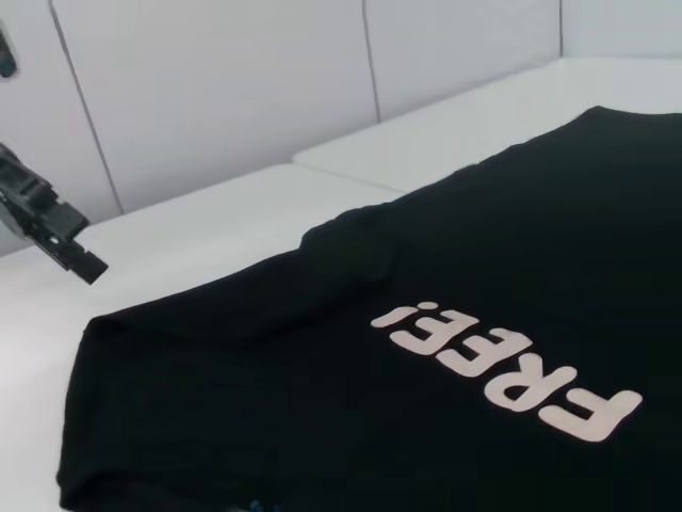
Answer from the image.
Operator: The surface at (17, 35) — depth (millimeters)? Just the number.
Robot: 721
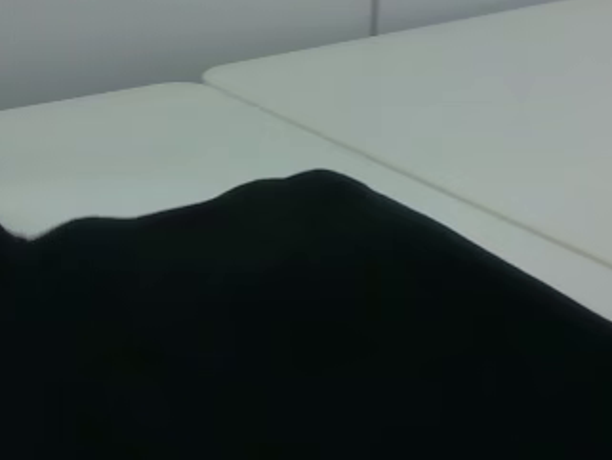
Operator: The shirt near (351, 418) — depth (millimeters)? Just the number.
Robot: 409
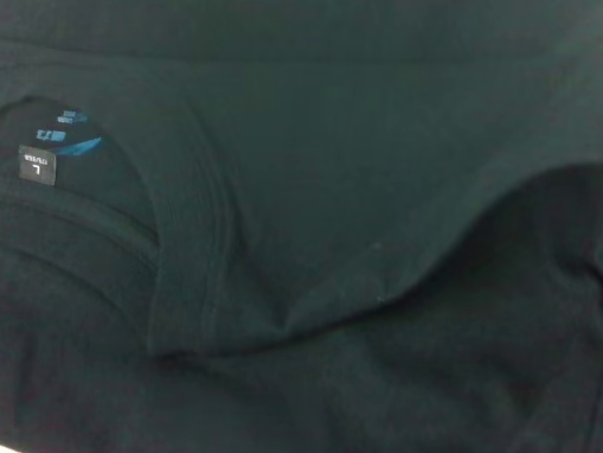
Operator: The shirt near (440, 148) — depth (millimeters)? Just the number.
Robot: 251
